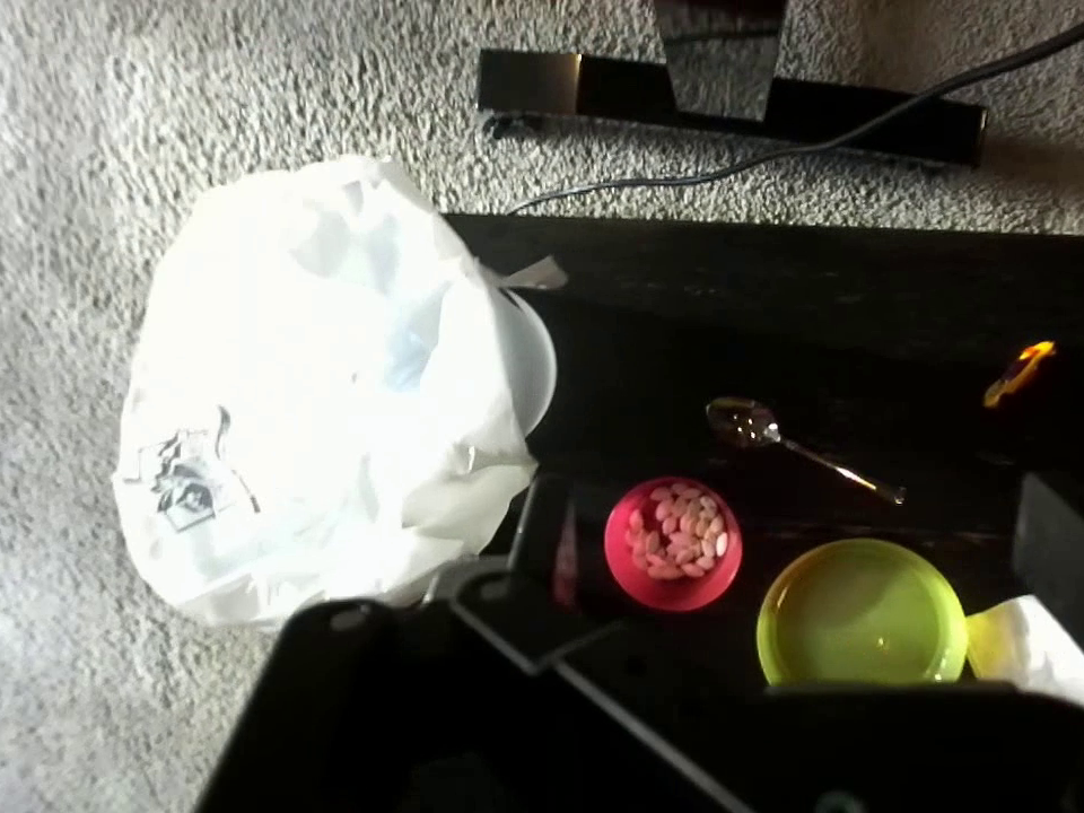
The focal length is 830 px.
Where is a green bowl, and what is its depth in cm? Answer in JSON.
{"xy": [859, 619], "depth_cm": 77.2}
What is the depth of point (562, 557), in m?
0.13
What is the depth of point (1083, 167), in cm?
110.4
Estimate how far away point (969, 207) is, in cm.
112.6
